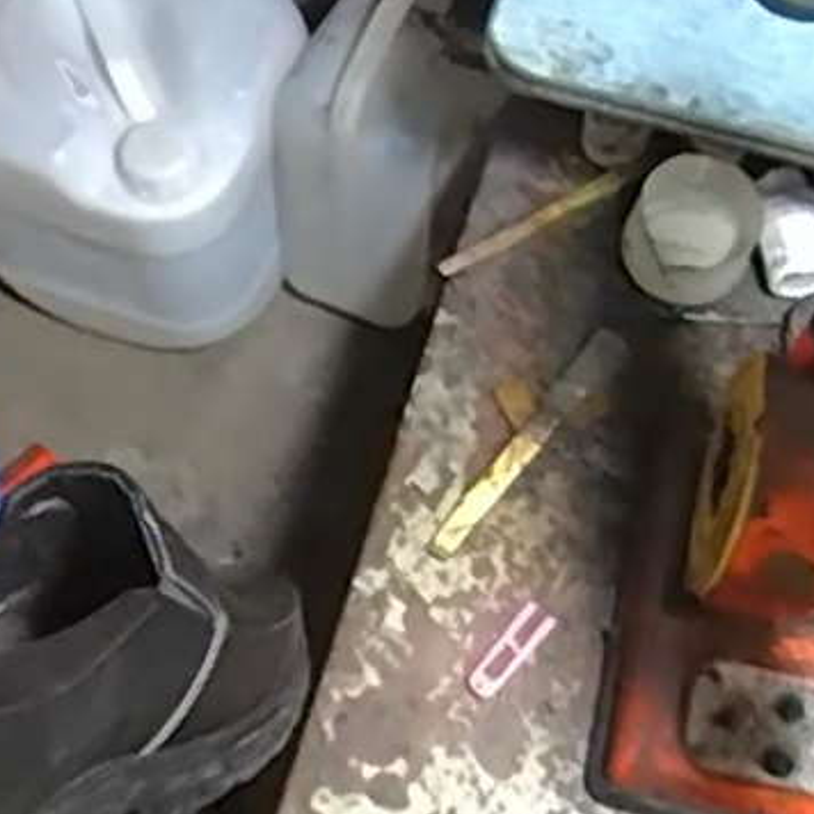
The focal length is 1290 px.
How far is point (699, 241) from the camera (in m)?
0.872
